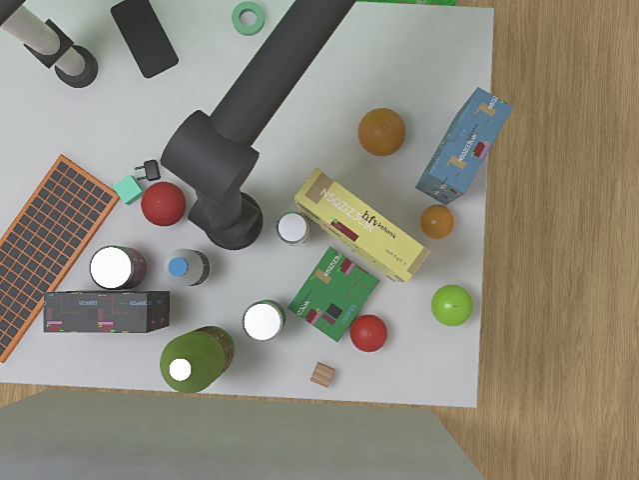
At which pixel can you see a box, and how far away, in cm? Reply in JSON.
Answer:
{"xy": [464, 147], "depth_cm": 131.8}

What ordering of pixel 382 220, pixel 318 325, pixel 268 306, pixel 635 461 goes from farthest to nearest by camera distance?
pixel 635 461
pixel 318 325
pixel 268 306
pixel 382 220

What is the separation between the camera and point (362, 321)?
4.821 feet

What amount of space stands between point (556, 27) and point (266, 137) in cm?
109.2

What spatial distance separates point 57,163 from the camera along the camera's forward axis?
1.52 meters

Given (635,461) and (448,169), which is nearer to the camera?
(448,169)

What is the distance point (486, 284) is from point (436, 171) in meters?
0.98

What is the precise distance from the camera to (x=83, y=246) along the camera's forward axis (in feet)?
4.98

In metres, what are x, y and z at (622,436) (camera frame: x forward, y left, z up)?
(2.221, -0.780, -0.505)

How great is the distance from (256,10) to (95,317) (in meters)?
0.61

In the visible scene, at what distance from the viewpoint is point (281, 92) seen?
1010 millimetres

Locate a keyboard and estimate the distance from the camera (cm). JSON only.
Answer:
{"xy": [47, 244], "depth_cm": 151.4}

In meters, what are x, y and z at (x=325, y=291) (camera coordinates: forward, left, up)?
(1.497, -0.011, -0.089)

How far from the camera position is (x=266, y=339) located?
139.9 centimetres

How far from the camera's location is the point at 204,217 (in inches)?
52.96

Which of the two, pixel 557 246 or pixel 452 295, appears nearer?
pixel 452 295

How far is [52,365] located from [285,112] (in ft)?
1.99

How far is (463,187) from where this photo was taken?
51.80 inches

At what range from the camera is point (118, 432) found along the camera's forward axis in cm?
170.3
